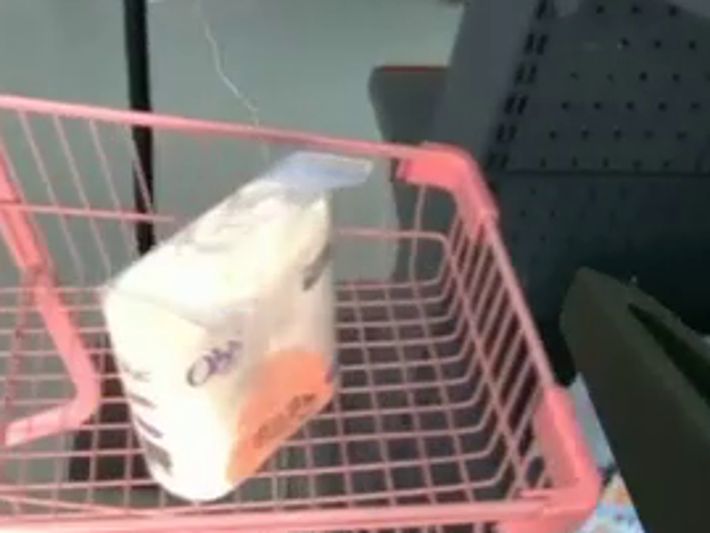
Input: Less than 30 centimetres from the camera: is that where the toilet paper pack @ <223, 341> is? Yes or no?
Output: No
